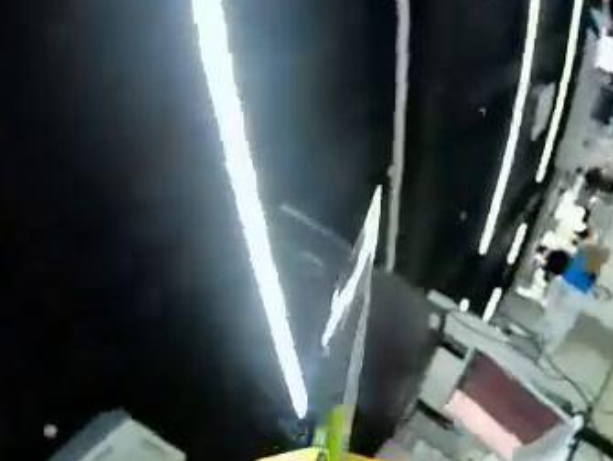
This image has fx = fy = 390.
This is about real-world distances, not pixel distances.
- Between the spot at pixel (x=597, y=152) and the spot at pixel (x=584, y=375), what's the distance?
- roughly 2.85 m
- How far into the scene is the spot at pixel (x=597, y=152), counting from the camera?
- roughly 3.83 m
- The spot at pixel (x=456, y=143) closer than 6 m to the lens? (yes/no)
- yes
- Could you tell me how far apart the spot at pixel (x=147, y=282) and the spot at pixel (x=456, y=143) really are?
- roughly 3.40 m
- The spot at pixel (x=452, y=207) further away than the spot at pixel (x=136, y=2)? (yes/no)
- yes
